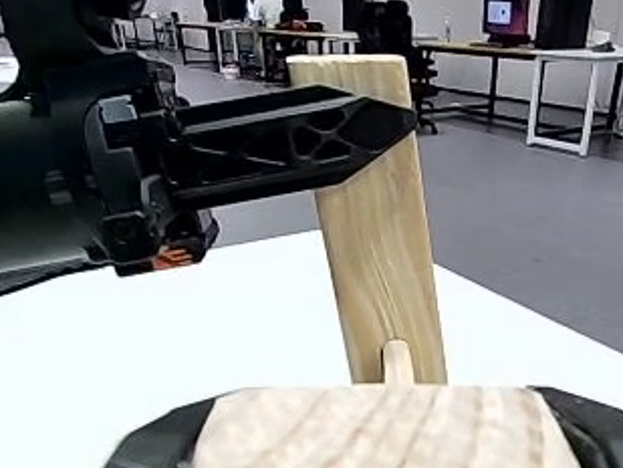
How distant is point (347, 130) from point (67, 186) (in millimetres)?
84

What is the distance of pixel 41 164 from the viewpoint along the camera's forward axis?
0.658 ft

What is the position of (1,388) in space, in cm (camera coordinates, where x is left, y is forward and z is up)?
(23.9, 50.2, -12.2)

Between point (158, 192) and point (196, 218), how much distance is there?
0.020 meters

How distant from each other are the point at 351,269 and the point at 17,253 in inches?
4.14

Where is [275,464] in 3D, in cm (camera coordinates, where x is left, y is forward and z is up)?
(0.5, 6.9, -2.7)

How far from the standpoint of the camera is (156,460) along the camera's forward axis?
0.227 feet

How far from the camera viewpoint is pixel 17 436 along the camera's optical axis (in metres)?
0.438

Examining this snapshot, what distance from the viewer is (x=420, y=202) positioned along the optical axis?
0.210 metres

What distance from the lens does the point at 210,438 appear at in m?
0.074

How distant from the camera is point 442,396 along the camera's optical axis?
77mm

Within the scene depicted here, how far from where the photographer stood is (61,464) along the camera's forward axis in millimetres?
405

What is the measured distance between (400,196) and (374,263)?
24 millimetres

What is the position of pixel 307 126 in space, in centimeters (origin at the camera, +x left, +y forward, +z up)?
(0.0, 19.5, 3.1)

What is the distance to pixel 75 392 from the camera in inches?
19.27

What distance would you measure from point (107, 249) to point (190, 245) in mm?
25

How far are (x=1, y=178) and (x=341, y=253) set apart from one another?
10.3 cm

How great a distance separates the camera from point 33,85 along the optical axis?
0.675 ft
